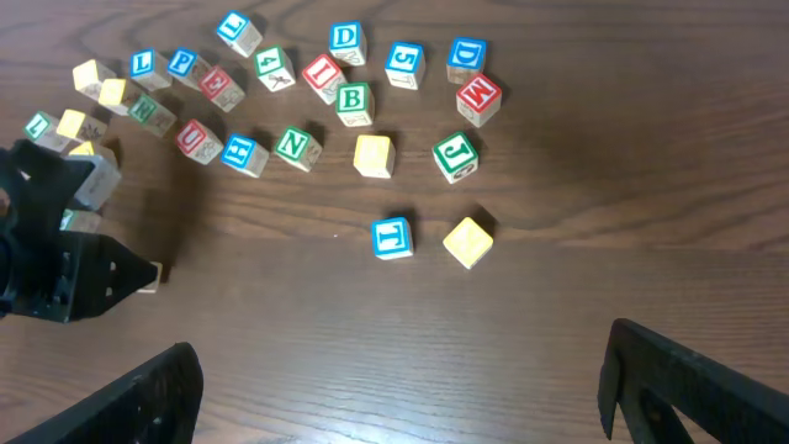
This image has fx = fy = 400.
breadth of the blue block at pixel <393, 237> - 3.3 centimetres
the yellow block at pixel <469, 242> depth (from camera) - 32.8 centimetres
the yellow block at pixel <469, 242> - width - 3.1 centimetres
